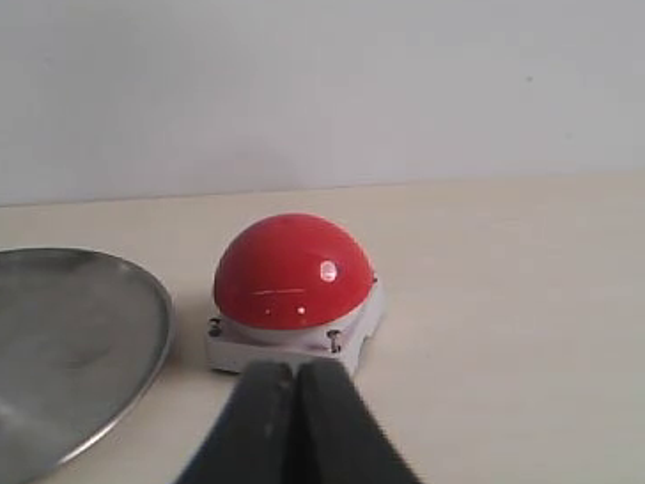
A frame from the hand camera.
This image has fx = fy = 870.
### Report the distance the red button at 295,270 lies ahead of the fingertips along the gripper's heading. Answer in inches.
12.5

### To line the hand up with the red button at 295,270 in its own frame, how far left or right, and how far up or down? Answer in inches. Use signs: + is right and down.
(0.3, 5.3)

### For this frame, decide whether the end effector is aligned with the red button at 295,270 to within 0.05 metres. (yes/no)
No

